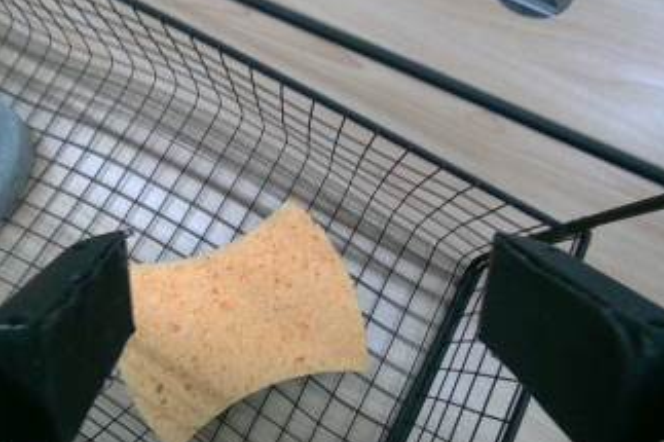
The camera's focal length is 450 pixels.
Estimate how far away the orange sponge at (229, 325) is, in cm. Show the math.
True size ≈ 10.0 cm
Edges: (119, 371), (347, 276)
Size in the image = sqrt((347 - 119)^2 + (371 - 276)^2) = 247 px
Distance from the camera = focal length * true size / size in the image = 450 * 10.0 / 247 = 18.2 cm
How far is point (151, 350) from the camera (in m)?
0.180
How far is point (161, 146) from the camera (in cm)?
23.7
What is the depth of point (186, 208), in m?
0.227
